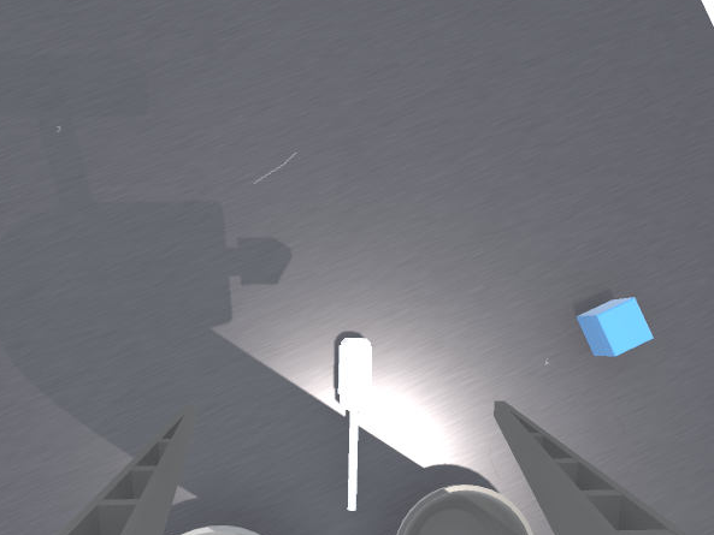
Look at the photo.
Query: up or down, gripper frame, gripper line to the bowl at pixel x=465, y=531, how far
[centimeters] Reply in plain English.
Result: In the tool frame, the bowl at pixel x=465, y=531's up/down displacement from the approach line is 18.2cm down.
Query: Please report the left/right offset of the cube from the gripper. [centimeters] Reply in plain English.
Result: The lateral shift required before the jaws line up with the cube is 18.6cm to the right.
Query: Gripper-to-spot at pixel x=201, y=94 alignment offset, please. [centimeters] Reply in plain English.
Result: In the wrist camera view, aligning the jaws with the spot at pixel x=201, y=94 takes a move of 8.0cm to the left and 9.3cm up.
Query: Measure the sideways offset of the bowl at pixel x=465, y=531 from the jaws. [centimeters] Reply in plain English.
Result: The off-center distance of the bowl at pixel x=465, y=531 from the gripper centerline is 9.0cm to the right.
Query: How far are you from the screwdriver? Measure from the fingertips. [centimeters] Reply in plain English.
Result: Distance from the claw tips to the screwdriver is estimated at 23.3cm.
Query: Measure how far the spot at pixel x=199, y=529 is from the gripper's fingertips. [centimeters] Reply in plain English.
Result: Distance from the fingertips to the spot at pixel x=199, y=529: 23.5cm.
